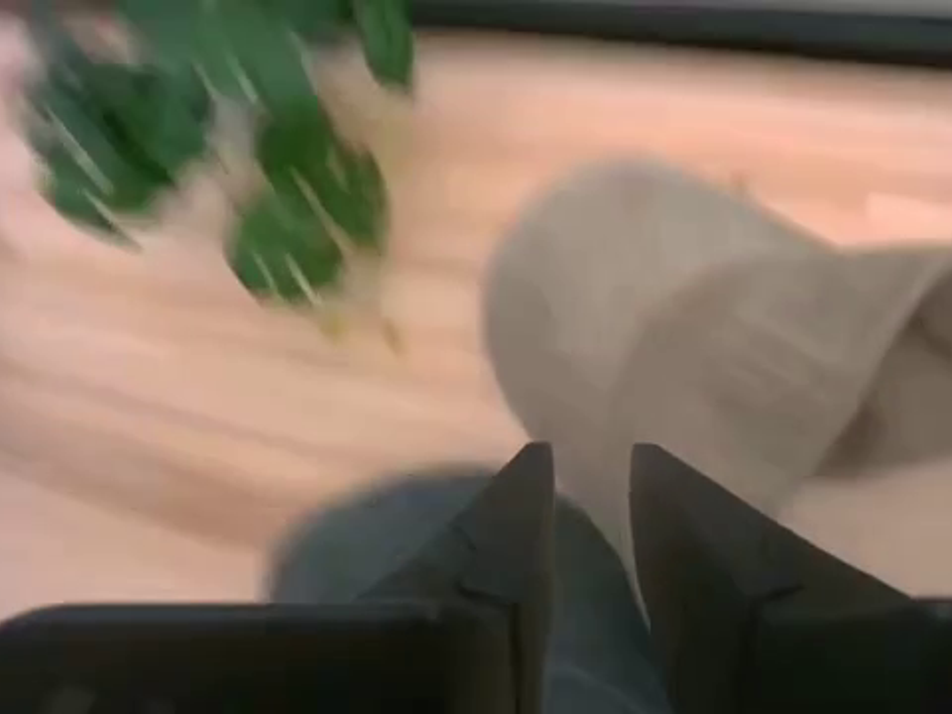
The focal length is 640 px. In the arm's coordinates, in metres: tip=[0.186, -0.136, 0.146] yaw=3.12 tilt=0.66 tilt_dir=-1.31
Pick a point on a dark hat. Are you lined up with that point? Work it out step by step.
Dark hat: pixel (361, 546)
Going straight down, the gripper lands at: (643, 513)
Error right in the image ≈ -0.104 m
Error up in the image ≈ -0.014 m
Image right, in the arm's axes = (cos(yaw), sin(yaw)) = (cos(3.12), sin(3.12)) = (-1.000, 0.022)
Image up, in the arm's axes = (-sin(yaw), cos(yaw)) = (-0.022, -1.000)
Move = error right · image right + error up · image up = -0.104 · (-1.000, 0.022) + (-0.014) · (-0.022, -1.000) = (0.104, 0.012) m
Target = tip + move = (0.186, -0.136) + (0.104, 0.012) = (0.290, -0.124) m
Length of the move = √(0.104² + 0.012²) = 0.105 m
Lined up (within 0.02 m)? 0.105 ≥ 0.02, so no
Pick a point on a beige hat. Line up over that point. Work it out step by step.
Beige hat: pixel (738, 340)
Going straight down, the gripper lands at: (643, 513)
Error right in the image ≈ 0.035 m
Error up in the image ≈ 0.050 m
Image right, in the arm's axes = (cos(yaw), sin(yaw)) = (cos(3.12), sin(3.12)) = (-1.000, 0.022)
Image up, in the arm's axes = (-sin(yaw), cos(yaw)) = (-0.022, -1.000)
Move = error right · image right + error up · image up = 0.035 · (-1.000, 0.022) + 0.050 · (-0.022, -1.000) = (-0.036, -0.049) m
Target = tip + move = (0.186, -0.136) + (-0.036, -0.049) = (0.150, -0.185) m
Length of the move = √((-0.036)² + (-0.049)²) = 0.061 m
Lined up before moving (within 0.02 m)? 0.061 ≥ 0.02, so no
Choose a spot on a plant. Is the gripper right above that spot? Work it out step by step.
Plant: pixel (262, 137)
Going straight down, the gripper lands at: (643, 513)
Error right in the image ≈ -0.144 m
Error up in the image ≈ 0.146 m
Image right, in the arm's axes = (cos(yaw), sin(yaw)) = (cos(3.12), sin(3.12)) = (-1.000, 0.022)
Image up, in the arm's axes = (-sin(yaw), cos(yaw)) = (-0.022, -1.000)
Move = error right · image right + error up · image up = -0.144 · (-1.000, 0.022) + 0.146 · (-0.022, -1.000) = (0.141, -0.149) m
Target = tip + move = (0.186, -0.136) + (0.141, -0.149) = (0.327, -0.285) m
Length of the move = √(0.141² + (-0.149)²) = 0.205 m
Lined up (within 0.02 m)? 0.205 ≥ 0.02, so no
